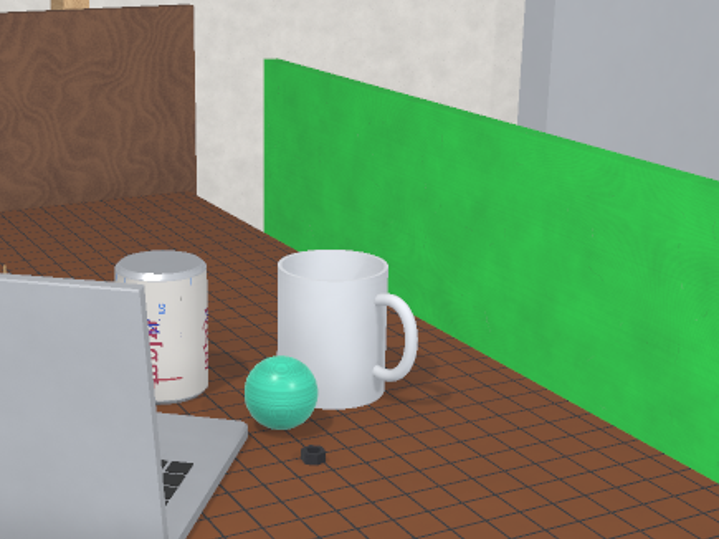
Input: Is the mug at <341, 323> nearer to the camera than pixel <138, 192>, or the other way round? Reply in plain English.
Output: That's the mug at <341, 323>.
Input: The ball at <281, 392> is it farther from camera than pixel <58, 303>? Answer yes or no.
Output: yes
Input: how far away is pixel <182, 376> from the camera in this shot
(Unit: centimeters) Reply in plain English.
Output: Approximately 100.3cm.
